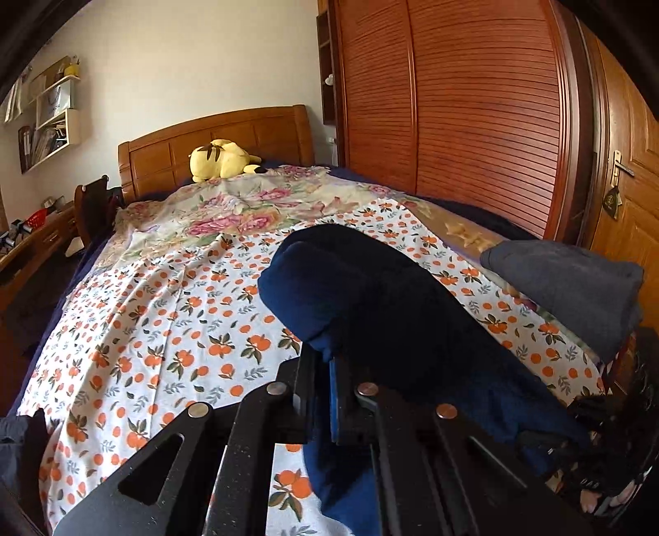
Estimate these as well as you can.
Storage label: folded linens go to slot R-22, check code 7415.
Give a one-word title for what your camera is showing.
Bedroom
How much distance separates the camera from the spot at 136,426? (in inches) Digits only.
9.3
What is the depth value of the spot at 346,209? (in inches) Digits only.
33.4
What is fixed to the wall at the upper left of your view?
It's a small shelf unit holding books and other items.
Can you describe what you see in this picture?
A bedroom seen past a black gripper, with dark blue cloth and patterned covers on a wooden bed, a yellow plush toy by the headboard, a large wooden wardrobe and a door on the right, and shelves on the left wall.
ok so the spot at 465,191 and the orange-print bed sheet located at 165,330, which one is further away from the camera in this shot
spot at 465,191
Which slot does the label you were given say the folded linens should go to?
Slot R-22
